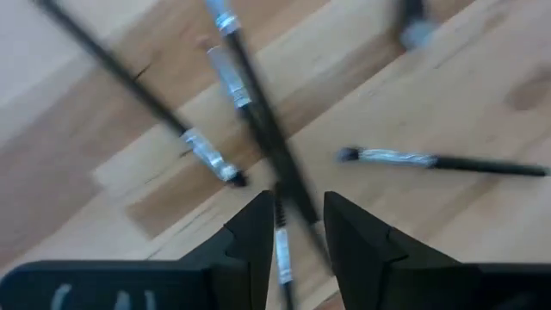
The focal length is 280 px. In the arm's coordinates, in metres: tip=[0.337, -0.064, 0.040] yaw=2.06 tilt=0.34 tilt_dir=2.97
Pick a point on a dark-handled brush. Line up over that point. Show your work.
Dark-handled brush: pixel (383, 156)
Spot straight below the gripper: (281, 188)
Offset right in the picture: about 0.055 m
Offset up in the picture: about 0.016 m
Picture right, in the arm's axes = (cos(yaw), sin(yaw)) = (cos(2.06), sin(2.06)) = (-0.470, 0.883)
Picture up, in the arm's axes = (-sin(yaw), cos(yaw)) = (-0.883, -0.470)
Move = offset right * picture right + offset up * picture up = 0.055 * (-0.470, 0.883) + 0.016 * (-0.883, -0.470) = (-0.040, 0.041) m
Target = tip + move = (0.337, -0.064) + (-0.040, 0.041) = (0.297, -0.023) m
Distance to move = sqrt((-0.040)^2 + 0.041^2) = 0.057 m
Lined up already (within 0.02 m)? 0.057 >= 0.02, so no
